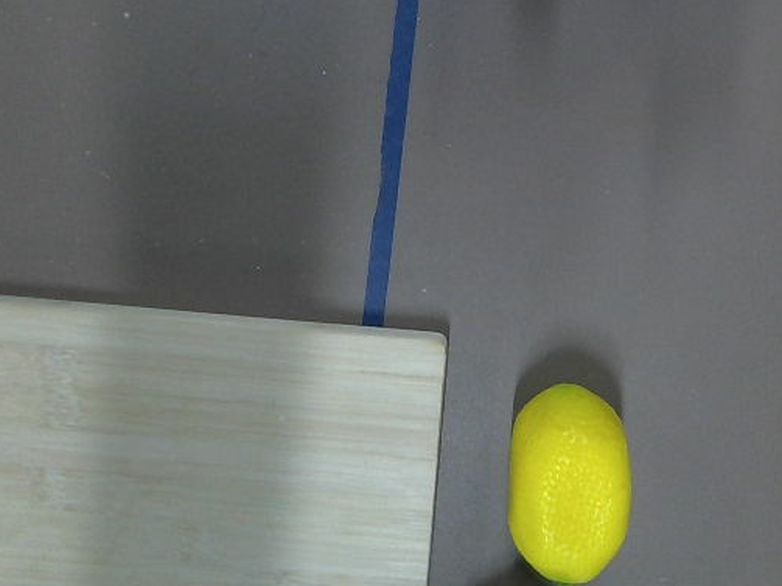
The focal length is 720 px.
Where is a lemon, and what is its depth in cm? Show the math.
Location: (569, 465)
Opposite edges: (510, 482), (629, 485)
Apparent size = √((629 − 510)² + (485 − 482)²) = 119 px
Real size ≈ 5.0 cm
Distance = focal length × real size ÷ apparent size = 720 × 5.0 ÷ 119 = 30.3 cm
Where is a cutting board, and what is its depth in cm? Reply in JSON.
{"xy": [174, 446], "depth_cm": 32.3}
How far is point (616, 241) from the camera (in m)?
0.33
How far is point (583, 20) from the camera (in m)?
0.33
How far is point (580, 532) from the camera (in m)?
0.30
